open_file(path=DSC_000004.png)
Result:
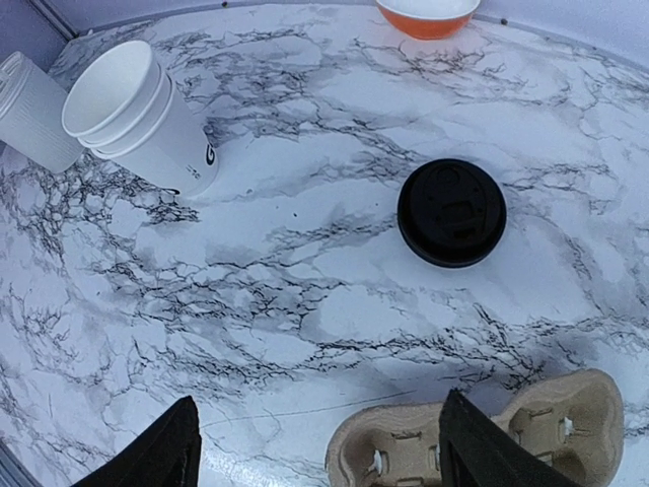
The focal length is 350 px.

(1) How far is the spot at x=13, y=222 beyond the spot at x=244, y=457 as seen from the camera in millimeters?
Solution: 156
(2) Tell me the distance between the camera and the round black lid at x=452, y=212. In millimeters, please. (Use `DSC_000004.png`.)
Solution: 251
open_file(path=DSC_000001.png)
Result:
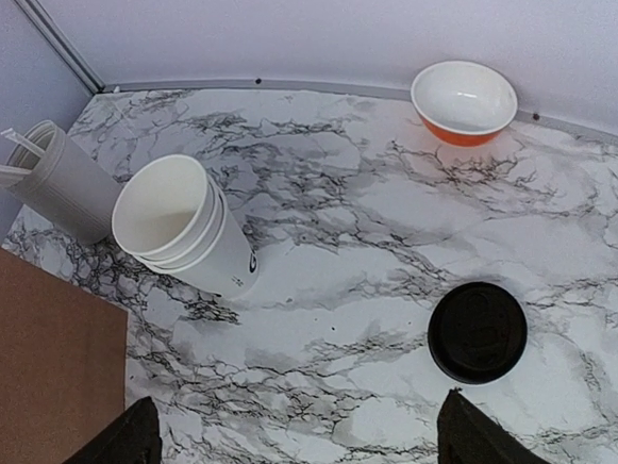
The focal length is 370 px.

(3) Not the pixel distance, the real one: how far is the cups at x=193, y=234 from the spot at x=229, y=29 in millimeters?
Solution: 367
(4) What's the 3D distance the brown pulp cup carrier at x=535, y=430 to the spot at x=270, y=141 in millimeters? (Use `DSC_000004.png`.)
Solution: 347
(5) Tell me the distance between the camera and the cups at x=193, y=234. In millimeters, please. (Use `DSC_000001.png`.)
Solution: 251
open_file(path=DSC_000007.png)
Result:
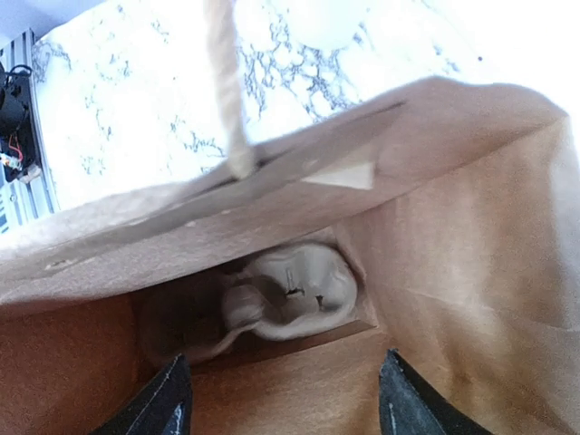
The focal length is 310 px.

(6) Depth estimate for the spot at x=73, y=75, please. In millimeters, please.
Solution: 378
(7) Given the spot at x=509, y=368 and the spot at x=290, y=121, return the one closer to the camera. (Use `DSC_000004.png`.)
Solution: spot at x=509, y=368
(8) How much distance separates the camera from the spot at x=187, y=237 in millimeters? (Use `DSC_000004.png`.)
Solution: 319
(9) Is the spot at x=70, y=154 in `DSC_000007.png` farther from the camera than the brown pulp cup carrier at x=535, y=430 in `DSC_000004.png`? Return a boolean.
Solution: True
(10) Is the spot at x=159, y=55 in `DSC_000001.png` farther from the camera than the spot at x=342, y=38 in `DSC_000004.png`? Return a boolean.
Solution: True
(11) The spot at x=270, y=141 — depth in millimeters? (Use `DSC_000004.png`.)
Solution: 332
